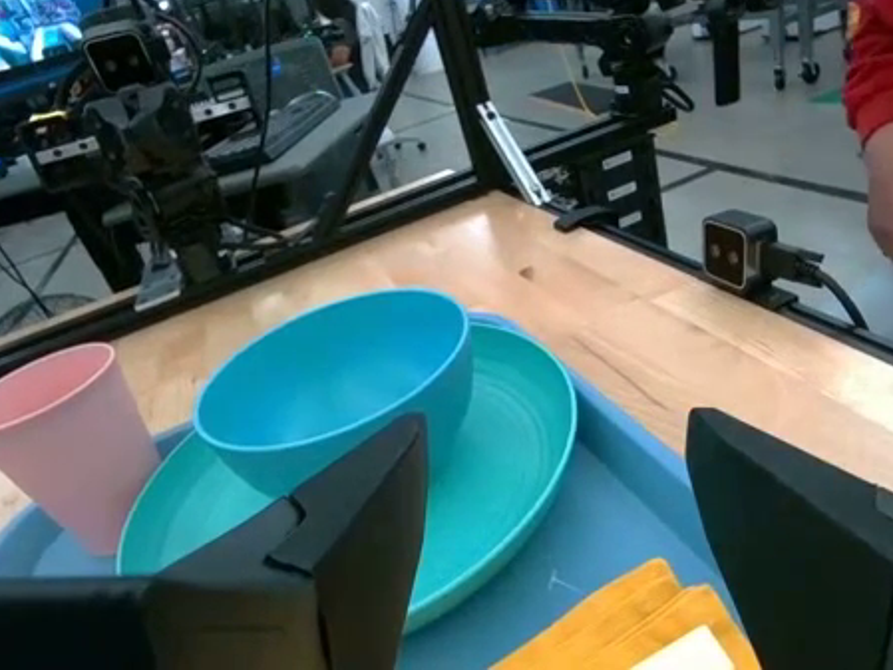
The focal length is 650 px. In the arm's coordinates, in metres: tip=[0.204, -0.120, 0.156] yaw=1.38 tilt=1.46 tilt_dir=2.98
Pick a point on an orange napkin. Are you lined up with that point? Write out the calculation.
Orange napkin: pixel (639, 611)
Where the gripper would land, going straight down: below the image
Gap right in the image ≈ 0.012 m
Gap up in the image ≈ 0.076 m
Image right, in the arm's axes = (cos(yaw), sin(yaw)) = (cos(1.38), sin(1.38)) = (0.190, 0.982)
Image up, in the arm's axes = (-sin(yaw), cos(yaw)) = (-0.982, 0.190)
Move = gap right * image right + gap up * image up = 0.012 * (0.190, 0.982) + 0.076 * (-0.982, 0.190) = (-0.072, 0.026) m
Goal = tip + move = (0.204, -0.120) + (-0.072, 0.026) = (0.132, -0.094) m
Distance to move = sqrt((-0.072)^2 + 0.026^2) = 0.077 m
Lined up (within 0.02 m)? 0.077 >= 0.02, so no
